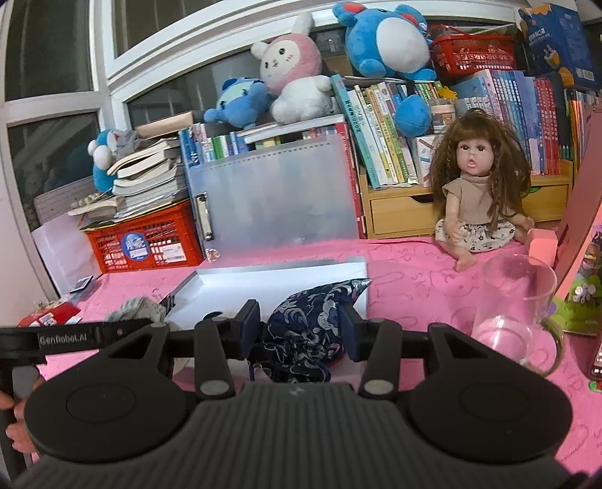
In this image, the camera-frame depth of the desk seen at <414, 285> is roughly 0.361 metres.
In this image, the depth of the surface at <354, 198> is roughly 0.504 metres.
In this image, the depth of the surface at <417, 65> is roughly 0.469 metres.
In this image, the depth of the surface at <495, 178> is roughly 0.359 metres.
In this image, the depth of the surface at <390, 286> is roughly 0.375 metres.
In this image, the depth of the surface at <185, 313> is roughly 0.401 metres.
